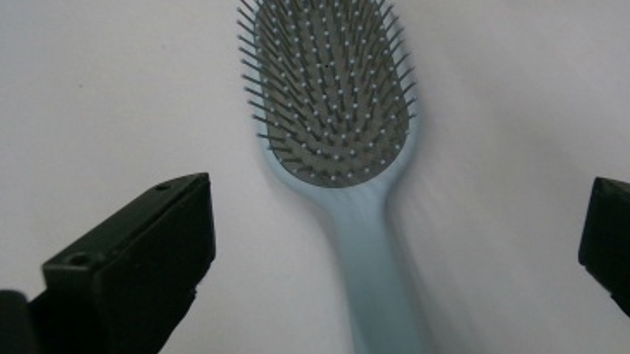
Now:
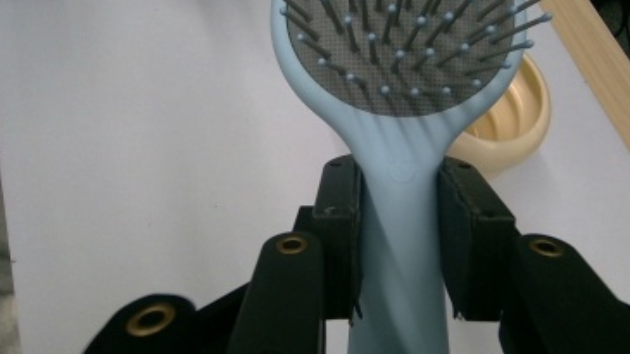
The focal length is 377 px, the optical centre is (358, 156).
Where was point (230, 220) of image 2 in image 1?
[187, 61]
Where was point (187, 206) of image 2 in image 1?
[128, 57]
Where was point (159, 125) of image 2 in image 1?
out of view
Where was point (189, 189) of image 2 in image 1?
[126, 36]
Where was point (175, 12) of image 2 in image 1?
out of view
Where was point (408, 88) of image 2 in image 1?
moved
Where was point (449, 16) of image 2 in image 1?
moved
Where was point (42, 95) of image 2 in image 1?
out of view
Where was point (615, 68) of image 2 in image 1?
out of view
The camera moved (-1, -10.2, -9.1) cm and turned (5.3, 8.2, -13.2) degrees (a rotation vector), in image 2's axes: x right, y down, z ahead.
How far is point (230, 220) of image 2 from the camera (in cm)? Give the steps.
Match in image 1: (187, 61)
Lens distortion: small
Without the rotation = (187, 61) rotated by (-5.3, -8.2, 13.2) degrees = (147, 47)
Shift in y = 47 − 220 = -173 px
Pixels from centre = 47 − 156 = -109 px
Depth = (focal length × move down − pixels from centre × move ahead) / shift = (377 × (-10.2) − (-109) × (-9.1)) / (-173) = (-3845.4 − 991.9) / (-173) = -4837.3 / (-173) = 28.0 cm
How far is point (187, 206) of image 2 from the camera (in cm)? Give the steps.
Match in image 1: (128, 57)
Lens distortion: small
Without the rotation = (128, 57) rotated by (-5.3, -8.2, 13.2) degrees = (83, 26)
Shift in y = 26 − 206 = -180 px
Pixels from centre = 26 − 156 = -130 px
Depth = (focal length × move down − pixels from centre × move ahead) / shift = (377 × (-10.2) − (-130) × (-9.1)) / (-180) = (-3845.4 − 1183) / (-180) = -5028.4 / (-180) = 27.9 cm
